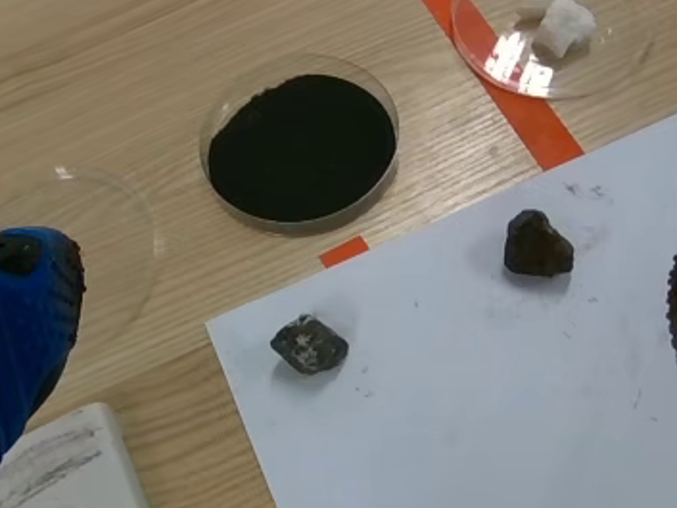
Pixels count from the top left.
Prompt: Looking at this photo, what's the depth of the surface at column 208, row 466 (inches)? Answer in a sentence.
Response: In camera coordinates, the surface at column 208, row 466 has a depth of 11.0 inches.

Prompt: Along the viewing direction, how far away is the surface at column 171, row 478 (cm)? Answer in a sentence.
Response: The range from the camera to the surface at column 171, row 478 is 27.9 centimetres.

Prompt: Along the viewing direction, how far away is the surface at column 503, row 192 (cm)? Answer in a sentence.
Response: Seen from the camera, the surface at column 503, row 192 lies at a depth of 32.1 centimetres.

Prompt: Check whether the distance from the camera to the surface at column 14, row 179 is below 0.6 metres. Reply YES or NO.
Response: YES

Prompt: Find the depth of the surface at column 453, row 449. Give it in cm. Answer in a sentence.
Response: Measured from the camera, the surface at column 453, row 449 is 27.5 centimetres away.

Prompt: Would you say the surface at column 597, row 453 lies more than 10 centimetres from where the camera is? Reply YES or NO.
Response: YES

